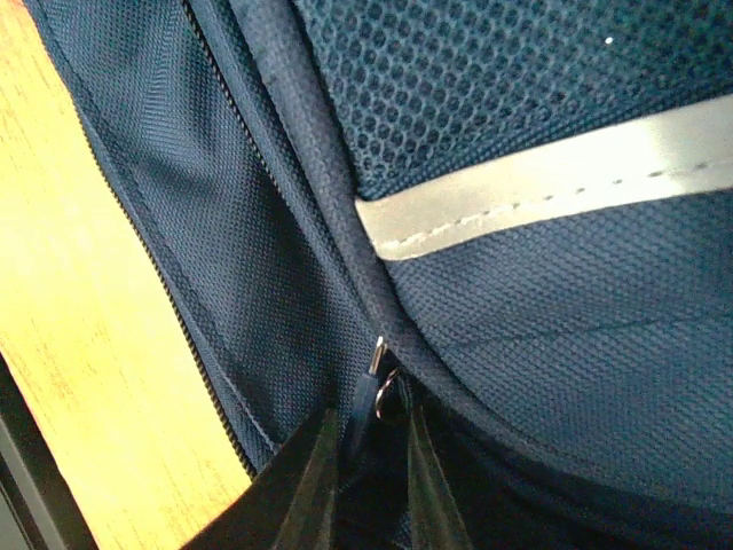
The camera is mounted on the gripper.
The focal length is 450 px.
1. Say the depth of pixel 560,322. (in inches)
Maybe 2.7 in.
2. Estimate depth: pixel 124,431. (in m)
I'd estimate 0.166 m.
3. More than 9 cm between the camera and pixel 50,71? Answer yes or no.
yes
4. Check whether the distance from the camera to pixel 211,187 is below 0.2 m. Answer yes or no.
yes
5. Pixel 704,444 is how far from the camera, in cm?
Somewhere near 6.6 cm.
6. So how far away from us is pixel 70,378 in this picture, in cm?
It's 16.9 cm away.
